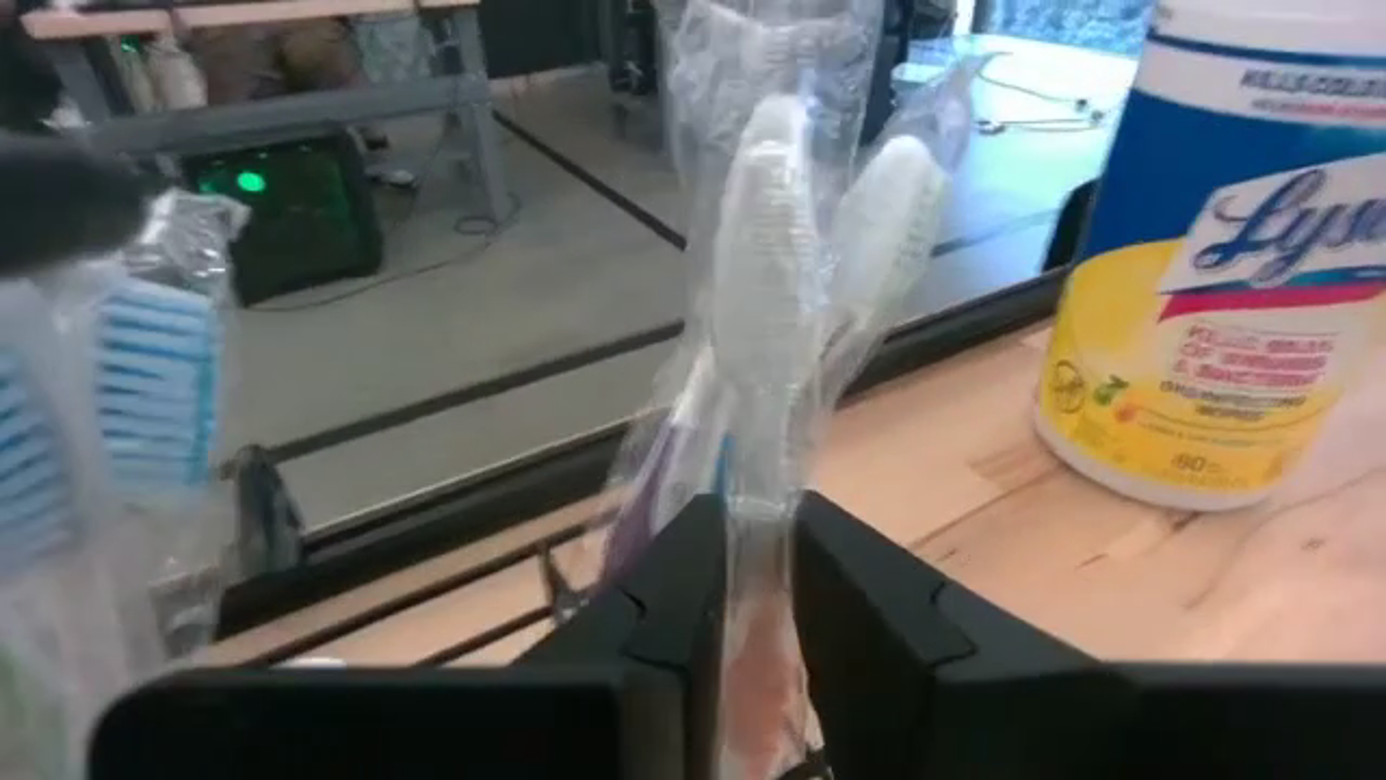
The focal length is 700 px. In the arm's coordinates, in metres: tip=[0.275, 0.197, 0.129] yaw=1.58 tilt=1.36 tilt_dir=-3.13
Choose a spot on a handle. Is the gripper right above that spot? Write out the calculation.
Handle: pixel (754, 553)
Where the gripper would land: (762, 518)
Offset right in the picture ≈ -0.002 m
Offset up in the picture ≈ -0.011 m
Picture right, in the arm's axes = (cos(yaw), sin(yaw)) = (cos(1.58), sin(1.58)) = (-0.009, 1.000)
Picture up, in the arm's axes = (-sin(yaw), cos(yaw)) = (-1.000, -0.009)
Move = offset right · picture right + offset up · picture up = -0.002 · (-0.009, 1.000) + (-0.011) · (-1.000, -0.009) = (0.011, -0.002) m
Target = tip + move = (0.275, 0.197) + (0.011, -0.002) = (0.286, 0.195) m
Length of the move = √(0.011² + (-0.002)²) = 0.011 m
Lined up (within 0.02 m)? 0.011 < 0.02, so yes
